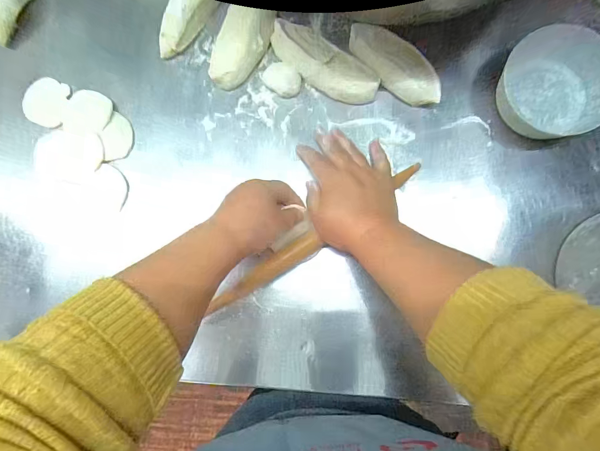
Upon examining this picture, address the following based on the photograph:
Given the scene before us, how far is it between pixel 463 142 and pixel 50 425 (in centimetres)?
44.3

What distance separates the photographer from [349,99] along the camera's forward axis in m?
0.429

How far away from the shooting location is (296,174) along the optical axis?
438mm

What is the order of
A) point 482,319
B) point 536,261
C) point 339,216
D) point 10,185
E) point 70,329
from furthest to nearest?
point 10,185 → point 536,261 → point 339,216 → point 482,319 → point 70,329

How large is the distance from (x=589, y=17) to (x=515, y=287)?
377 millimetres

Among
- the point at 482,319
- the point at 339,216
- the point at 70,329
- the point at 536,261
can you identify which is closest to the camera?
the point at 70,329

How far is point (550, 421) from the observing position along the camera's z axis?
0.617 ft

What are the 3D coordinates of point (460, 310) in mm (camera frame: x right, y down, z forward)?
(111, 58, 257)

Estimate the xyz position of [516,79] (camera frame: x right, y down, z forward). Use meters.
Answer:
(0.247, -0.167, 0.426)

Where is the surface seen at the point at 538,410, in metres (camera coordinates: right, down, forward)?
(0.126, 0.097, 0.197)

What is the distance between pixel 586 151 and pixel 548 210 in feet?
0.265

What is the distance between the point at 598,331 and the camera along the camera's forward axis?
0.200 metres

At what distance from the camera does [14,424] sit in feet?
0.579

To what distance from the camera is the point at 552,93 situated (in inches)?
16.46

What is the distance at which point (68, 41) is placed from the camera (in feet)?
1.563

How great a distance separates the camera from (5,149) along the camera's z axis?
0.464 metres

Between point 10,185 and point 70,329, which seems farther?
point 10,185

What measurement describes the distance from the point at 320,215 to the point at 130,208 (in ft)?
0.778

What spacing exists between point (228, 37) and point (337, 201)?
9.14 inches

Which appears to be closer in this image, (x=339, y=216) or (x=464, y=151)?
(x=339, y=216)

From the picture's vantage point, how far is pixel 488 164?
427 millimetres

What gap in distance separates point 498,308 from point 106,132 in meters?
0.450

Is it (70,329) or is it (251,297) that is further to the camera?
(251,297)
